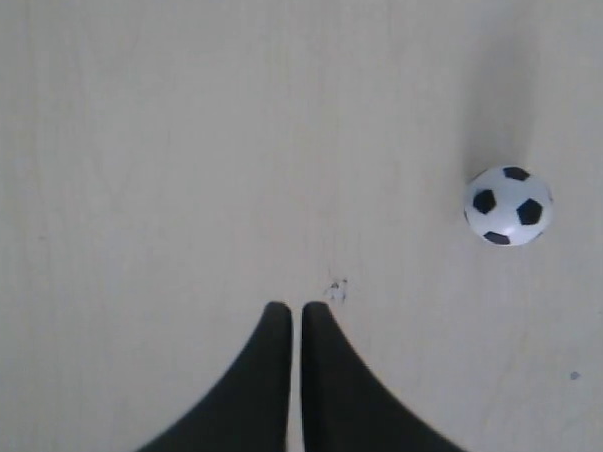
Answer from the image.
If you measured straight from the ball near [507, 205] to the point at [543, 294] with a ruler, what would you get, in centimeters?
Close to 6.8 cm.
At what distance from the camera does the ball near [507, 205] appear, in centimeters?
Somewhere near 19.8 cm.
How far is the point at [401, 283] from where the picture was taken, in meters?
The depth is 0.235 m.
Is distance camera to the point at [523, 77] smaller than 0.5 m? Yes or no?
yes
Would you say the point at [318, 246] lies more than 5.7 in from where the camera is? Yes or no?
yes
